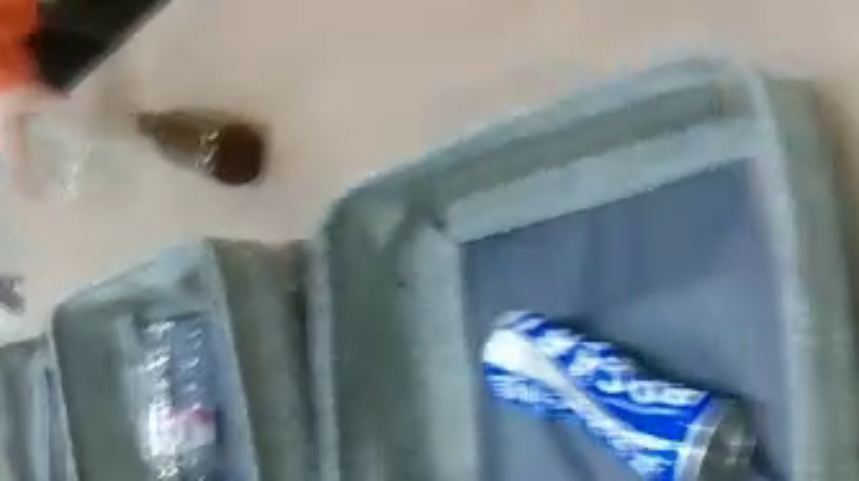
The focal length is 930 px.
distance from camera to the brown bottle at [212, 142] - 72.0 cm.
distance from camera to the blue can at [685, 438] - 39.0 cm.
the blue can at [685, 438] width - 4.2 cm.
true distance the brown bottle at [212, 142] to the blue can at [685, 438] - 46.3 cm.
